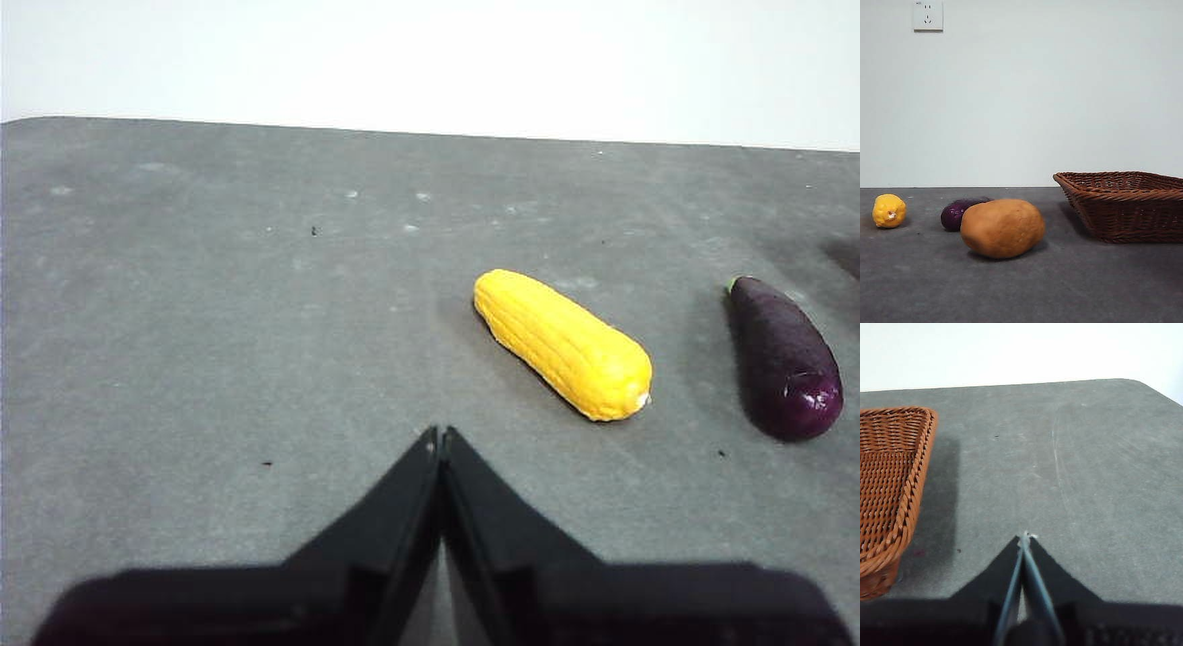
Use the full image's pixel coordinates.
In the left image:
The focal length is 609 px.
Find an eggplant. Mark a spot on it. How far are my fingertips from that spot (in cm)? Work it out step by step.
Where the fingertips would meet: pixel (439, 447), depth ≈ 13.3 cm
Eggplant: pixel (787, 357), depth ≈ 31.8 cm
Forward = object depth - fingertip depth = 31.8 - 13.3 = 18.5 cm
Right of the fingertips ≈ 17.9 cm
Down from the fingertips ≈ -1.0 cm
Distance = √(forward² + right² + down²) = √(18.5² + 17.9² + (-1.0)²) = 25.8 cm
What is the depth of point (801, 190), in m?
0.631
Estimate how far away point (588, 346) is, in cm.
30.7
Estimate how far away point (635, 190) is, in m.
0.600
